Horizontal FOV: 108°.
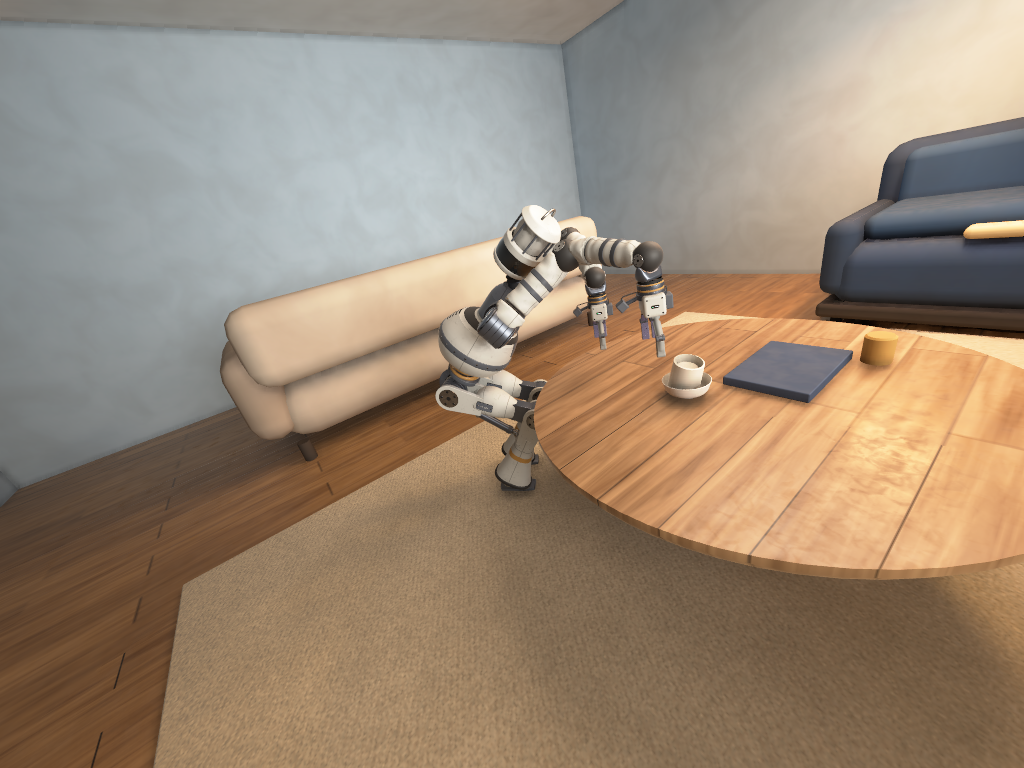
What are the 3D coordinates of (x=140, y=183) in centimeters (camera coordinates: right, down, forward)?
(-270.4, -145.9, 270.8)

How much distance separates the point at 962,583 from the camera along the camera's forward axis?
3.011 feet

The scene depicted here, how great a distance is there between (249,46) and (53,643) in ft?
12.741

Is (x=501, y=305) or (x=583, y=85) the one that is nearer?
(x=501, y=305)

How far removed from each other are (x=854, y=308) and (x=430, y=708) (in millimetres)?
2904

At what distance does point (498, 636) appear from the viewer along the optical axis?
1034mm

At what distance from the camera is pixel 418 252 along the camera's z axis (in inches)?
157.31

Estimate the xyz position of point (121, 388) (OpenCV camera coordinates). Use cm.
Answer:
(-303.8, 3.5, 289.5)

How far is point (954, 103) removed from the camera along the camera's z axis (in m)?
2.433

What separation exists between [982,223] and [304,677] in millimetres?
3397

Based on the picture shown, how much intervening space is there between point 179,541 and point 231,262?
7.713 feet

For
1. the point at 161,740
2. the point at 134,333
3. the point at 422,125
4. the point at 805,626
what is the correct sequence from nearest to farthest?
the point at 805,626, the point at 161,740, the point at 134,333, the point at 422,125

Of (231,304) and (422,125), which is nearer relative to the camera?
(231,304)

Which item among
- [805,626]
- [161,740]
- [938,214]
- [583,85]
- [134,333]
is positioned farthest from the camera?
[583,85]

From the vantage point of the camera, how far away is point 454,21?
338.3 cm

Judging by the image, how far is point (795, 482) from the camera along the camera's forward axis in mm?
752

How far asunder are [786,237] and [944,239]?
1.645 metres

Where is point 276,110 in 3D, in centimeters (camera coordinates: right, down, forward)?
(-193.3, -224.5, 305.5)

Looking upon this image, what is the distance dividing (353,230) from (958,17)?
4.541 metres

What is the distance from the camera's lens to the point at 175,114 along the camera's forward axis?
2731mm

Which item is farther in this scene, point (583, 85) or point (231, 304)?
point (583, 85)

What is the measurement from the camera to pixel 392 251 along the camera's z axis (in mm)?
3838

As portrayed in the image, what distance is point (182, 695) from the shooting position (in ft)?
3.502
